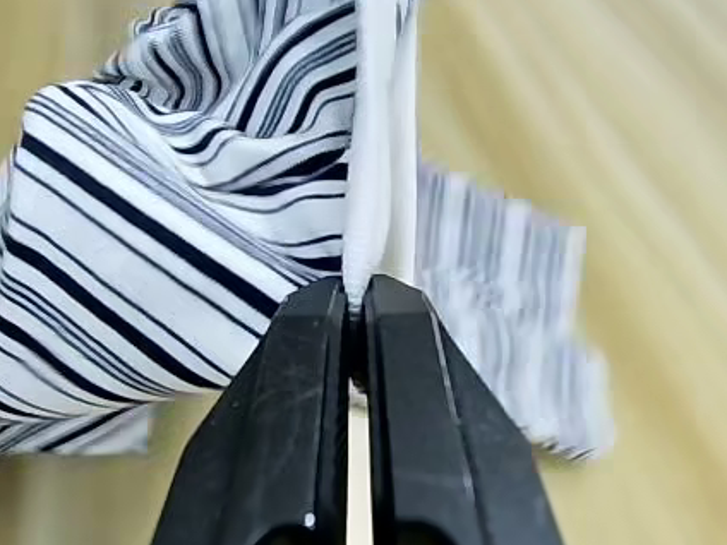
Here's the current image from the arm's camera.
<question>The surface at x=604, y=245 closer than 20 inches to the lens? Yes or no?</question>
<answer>yes</answer>
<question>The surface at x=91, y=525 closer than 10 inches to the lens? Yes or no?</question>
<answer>yes</answer>
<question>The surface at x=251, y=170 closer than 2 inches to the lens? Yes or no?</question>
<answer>no</answer>
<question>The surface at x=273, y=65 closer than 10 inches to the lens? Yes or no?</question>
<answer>yes</answer>
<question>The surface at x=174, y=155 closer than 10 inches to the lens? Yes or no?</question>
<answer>yes</answer>
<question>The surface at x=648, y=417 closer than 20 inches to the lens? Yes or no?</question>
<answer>yes</answer>
